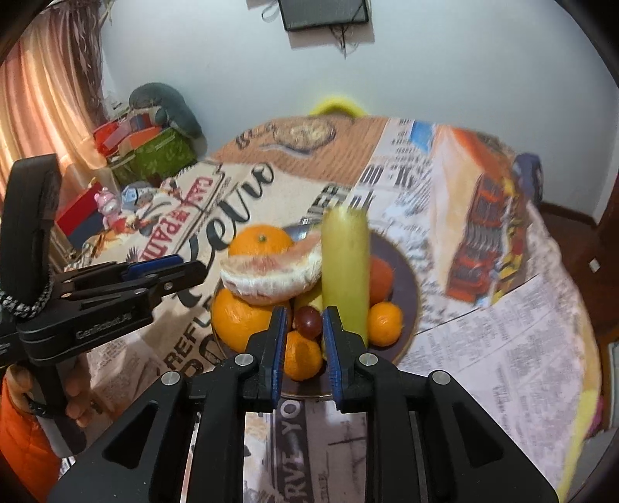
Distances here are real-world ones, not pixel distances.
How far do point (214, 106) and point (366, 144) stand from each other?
1221 millimetres

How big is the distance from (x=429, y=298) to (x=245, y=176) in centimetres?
33.7

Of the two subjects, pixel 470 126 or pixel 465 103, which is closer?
pixel 465 103

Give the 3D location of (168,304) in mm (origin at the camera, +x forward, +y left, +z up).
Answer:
(248, 157, -57)

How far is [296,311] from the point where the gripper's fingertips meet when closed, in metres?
0.050

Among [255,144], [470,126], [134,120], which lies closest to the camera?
[255,144]

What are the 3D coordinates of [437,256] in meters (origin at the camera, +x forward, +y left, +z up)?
(0.227, -0.144, 0.000)

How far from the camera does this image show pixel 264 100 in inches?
43.55

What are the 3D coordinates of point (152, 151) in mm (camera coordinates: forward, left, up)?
(1115, 882, 615)

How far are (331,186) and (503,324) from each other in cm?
29.4

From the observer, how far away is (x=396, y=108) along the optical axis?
96.4cm

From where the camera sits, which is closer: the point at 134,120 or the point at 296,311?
the point at 296,311

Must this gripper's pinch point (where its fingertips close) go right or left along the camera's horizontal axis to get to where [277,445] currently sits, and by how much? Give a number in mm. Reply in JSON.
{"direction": "left", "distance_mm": 19}

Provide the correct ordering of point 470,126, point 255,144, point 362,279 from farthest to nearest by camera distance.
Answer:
point 470,126, point 255,144, point 362,279

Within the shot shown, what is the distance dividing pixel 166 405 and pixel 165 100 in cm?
160.2

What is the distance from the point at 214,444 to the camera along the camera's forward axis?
4.3 centimetres

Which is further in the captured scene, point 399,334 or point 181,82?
point 181,82

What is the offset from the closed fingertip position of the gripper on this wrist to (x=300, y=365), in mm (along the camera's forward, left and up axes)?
(22, 2, -38)

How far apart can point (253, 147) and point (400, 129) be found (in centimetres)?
31.0

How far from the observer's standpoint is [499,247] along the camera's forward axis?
0.217 metres

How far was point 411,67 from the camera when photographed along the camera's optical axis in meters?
0.775

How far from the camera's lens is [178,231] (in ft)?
1.087

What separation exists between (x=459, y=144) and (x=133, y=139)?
1.488 m

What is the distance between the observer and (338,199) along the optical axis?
1.080 ft

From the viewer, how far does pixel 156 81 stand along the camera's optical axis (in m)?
1.062

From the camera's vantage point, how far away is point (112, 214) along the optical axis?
2.323 feet

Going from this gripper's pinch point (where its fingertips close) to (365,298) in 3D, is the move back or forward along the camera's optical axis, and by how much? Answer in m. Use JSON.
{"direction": "forward", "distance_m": 0.026}
